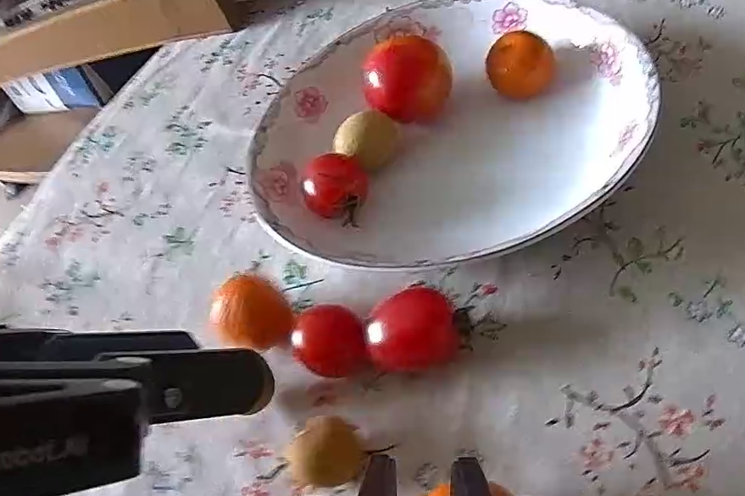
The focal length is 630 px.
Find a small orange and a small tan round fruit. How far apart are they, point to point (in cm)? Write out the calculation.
Small orange: at (520, 61), depth ≈ 27.0 cm
Small tan round fruit: at (369, 134), depth ≈ 27.1 cm
Gap in the image plane ≈ 7.8 cm
Depth gap = 27.1 − 27.0 = 0.1 cm
Total distance = √(gap in the image plane² + depth gap²) = √(7.8² + 0.1²) = 7.8 cm
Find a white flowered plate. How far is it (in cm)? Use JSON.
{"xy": [478, 183], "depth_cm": 26.7}
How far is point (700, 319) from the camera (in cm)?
21.2
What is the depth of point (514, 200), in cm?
25.6
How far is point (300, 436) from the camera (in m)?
0.22
